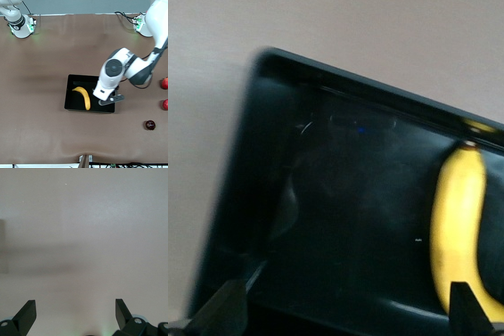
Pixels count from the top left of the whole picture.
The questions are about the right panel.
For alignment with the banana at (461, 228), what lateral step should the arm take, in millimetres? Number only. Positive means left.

-87

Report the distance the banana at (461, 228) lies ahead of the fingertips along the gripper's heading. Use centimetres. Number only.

12.7

